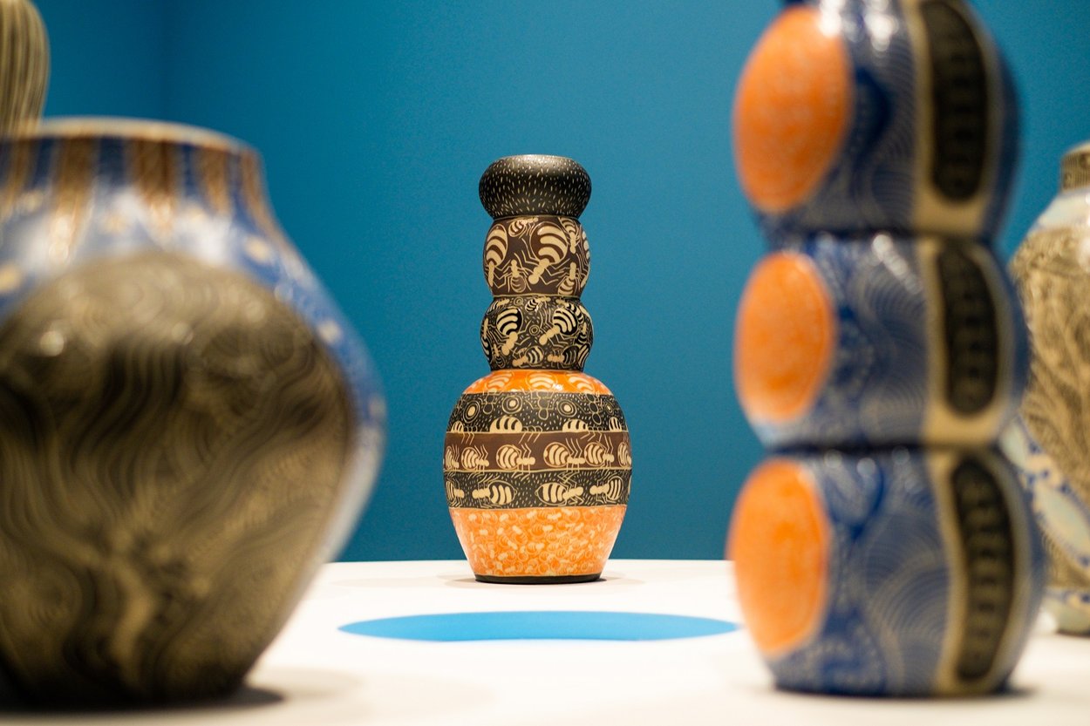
- In terms of distance to the camera, which is greater: the stacked spherical vase form at pixel 537,394 or the spot at pixel 947,86? Answer in a sentence.
- Of the stacked spherical vase form at pixel 537,394 and the spot at pixel 947,86, the more remote from the camera is the stacked spherical vase form at pixel 537,394.
- What's the distance to the spot at pixel 513,541 from the camera position? In centimetres, please. Roughly is fine. Answer in a sentence.
- In camera coordinates, the spot at pixel 513,541 has a depth of 229 centimeters.
- i need the depth for the spot at pixel 58,551
In centimetres, please. Roughly is fine. Answer in a sentence.
- The distance between the lens and the spot at pixel 58,551 is 124 centimeters.
- Where along the depth axis is the spot at pixel 44,330, counting from the camera? In centimetres, please. Roughly is fine. Answer in a sentence.
- The range from the camera to the spot at pixel 44,330 is 123 centimeters.
